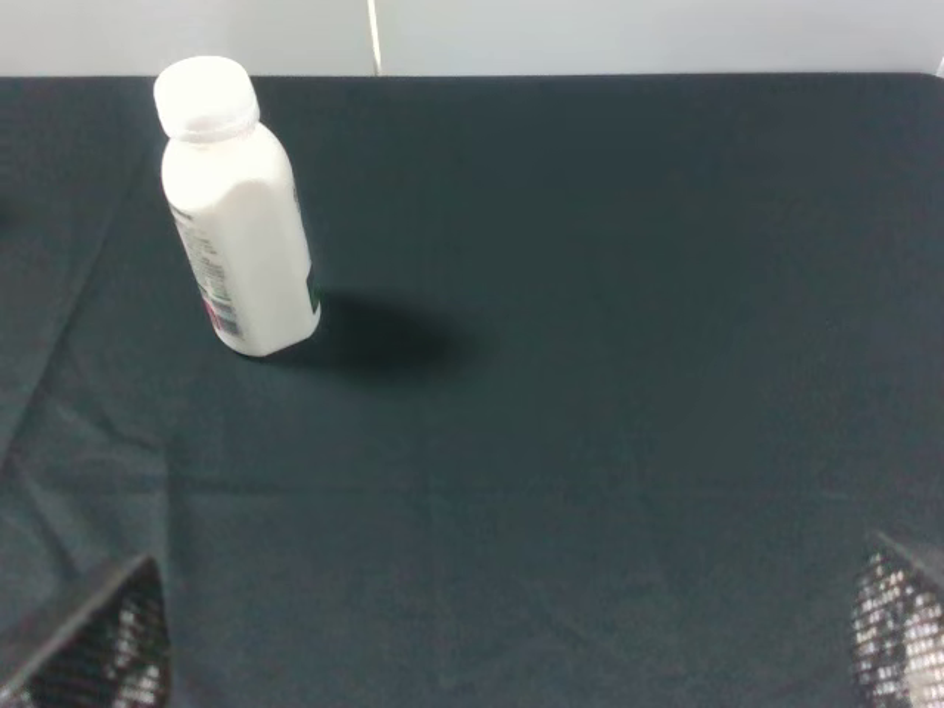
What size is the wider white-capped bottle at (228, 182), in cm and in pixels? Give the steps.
Real size ≈ 15.5 cm
Edges: (188, 60), (284, 348)
Size in the image = √((284 − 188)² + (348 − 60)²) = 304 px
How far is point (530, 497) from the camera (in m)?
0.425
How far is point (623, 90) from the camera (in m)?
0.660
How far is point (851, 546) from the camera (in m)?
0.408
